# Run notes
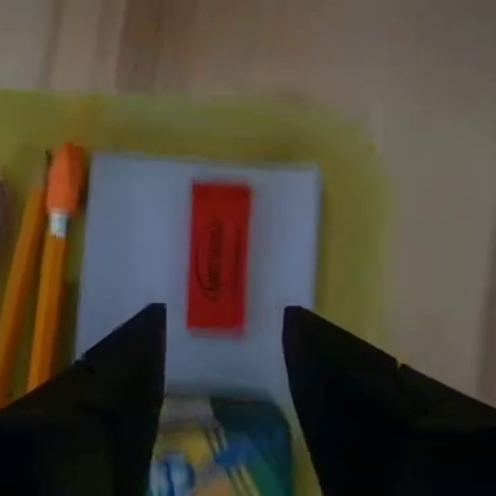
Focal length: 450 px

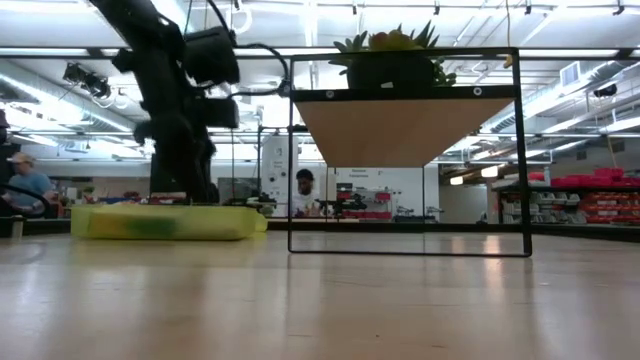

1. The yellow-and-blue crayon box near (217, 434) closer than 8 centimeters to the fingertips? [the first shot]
Yes
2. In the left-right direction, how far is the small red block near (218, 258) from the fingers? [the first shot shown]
Left: 0.2 centimeters
